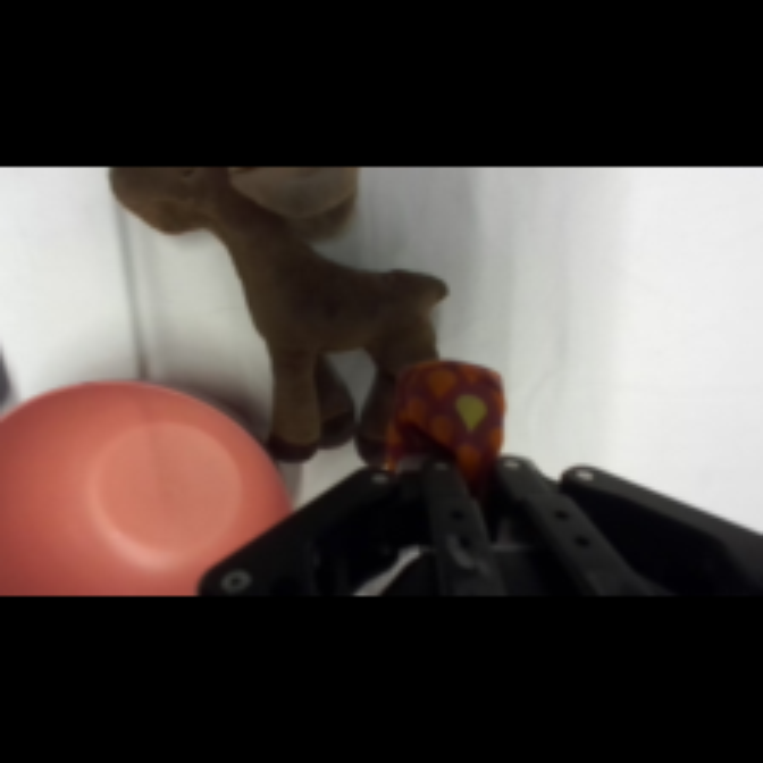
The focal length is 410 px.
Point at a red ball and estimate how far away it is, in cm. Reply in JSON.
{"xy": [447, 417], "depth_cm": 13.3}
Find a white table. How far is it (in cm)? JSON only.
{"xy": [648, 325], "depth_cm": 29.1}
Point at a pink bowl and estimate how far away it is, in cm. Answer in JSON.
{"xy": [127, 495], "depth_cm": 27.2}
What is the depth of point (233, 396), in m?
0.27
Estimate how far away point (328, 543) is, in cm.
9.5
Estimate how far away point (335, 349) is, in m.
0.23
